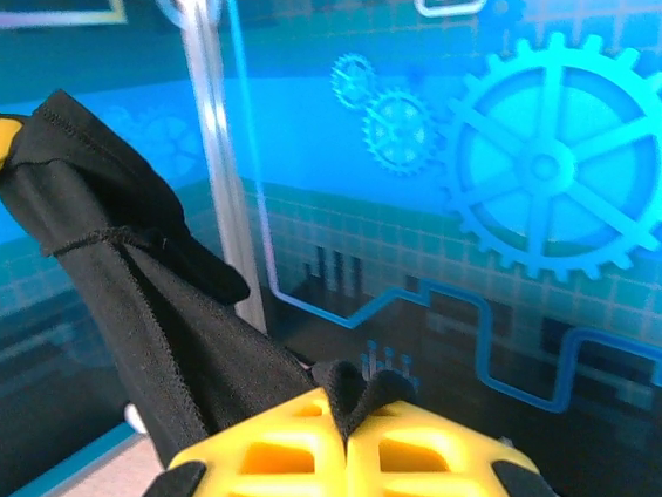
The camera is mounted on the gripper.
<question>Which is farther from the spot the photo was taken from, the surface at (198, 144) or the surface at (530, 31)?</question>
<answer>My answer is the surface at (198, 144).</answer>
<question>Which is farther from the spot the photo was taken from, the surface at (557, 336) or the surface at (109, 96)?</question>
<answer>My answer is the surface at (109, 96).</answer>
<question>Which is farther from the spot the photo was taken from, the surface at (275, 245) or the surface at (137, 109)?</question>
<answer>My answer is the surface at (275, 245).</answer>
<question>Compute the depth of the surface at (224, 449) in camera coordinates.</question>
<answer>I'd say 2.7 in.</answer>
<question>The surface at (109, 96) to the surface at (557, 336), how far?</question>
<answer>It's about 30.1 in.</answer>
<question>Estimate the distance that separates the surface at (224, 449) and the surface at (530, 31).</question>
<answer>Roughly 21.5 in.</answer>
